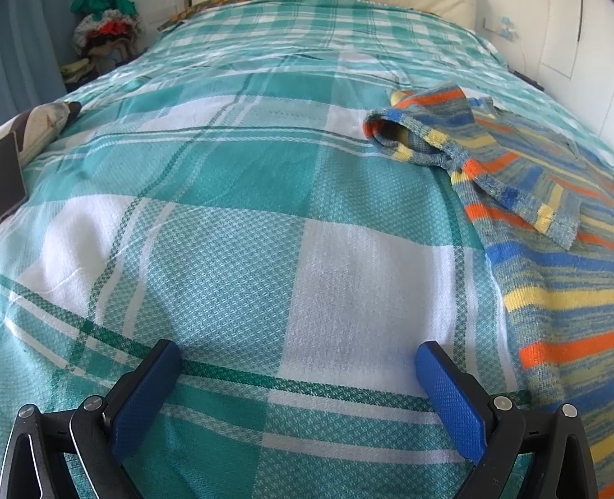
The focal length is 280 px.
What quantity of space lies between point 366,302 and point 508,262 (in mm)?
75

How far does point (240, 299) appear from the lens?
0.096m

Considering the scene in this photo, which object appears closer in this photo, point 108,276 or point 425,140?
point 108,276

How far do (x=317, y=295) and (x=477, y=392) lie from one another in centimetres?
6.4

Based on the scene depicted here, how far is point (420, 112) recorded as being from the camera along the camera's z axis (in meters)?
0.171

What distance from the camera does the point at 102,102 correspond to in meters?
0.340

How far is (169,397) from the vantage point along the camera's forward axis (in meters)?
0.079

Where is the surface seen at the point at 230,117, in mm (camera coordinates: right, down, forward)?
(-63, -111, 207)

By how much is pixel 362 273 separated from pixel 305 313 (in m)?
0.028

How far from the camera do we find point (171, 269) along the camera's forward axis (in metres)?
0.103

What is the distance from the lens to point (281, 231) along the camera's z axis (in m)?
0.119

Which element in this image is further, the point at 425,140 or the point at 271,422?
the point at 425,140

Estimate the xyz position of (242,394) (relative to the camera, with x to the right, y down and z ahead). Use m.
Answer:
(-0.021, 0.047, 0.079)

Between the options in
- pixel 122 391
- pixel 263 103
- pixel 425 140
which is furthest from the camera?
pixel 263 103

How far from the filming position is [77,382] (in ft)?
0.228

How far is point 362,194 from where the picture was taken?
0.455ft

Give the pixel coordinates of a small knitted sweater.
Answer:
[572, 253]

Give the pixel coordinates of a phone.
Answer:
[2,181]

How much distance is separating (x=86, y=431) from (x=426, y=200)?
170mm
